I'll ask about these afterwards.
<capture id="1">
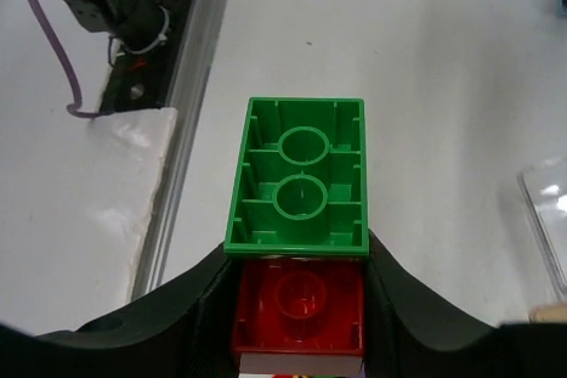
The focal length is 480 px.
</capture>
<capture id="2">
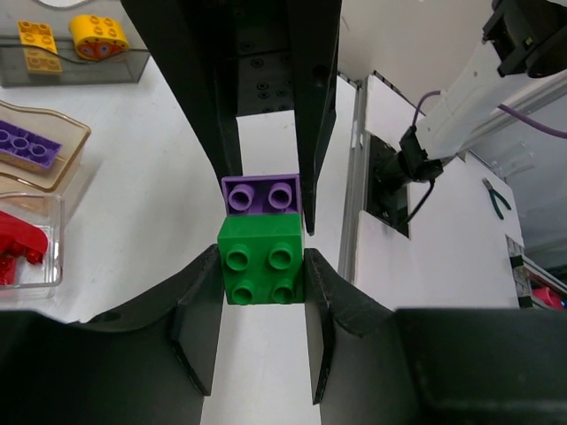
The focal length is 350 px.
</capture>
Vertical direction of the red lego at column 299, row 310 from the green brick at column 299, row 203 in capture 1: down
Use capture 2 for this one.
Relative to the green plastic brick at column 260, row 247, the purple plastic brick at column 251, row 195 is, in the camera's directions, 0.004 m left, 0.020 m up and 0.011 m forward.
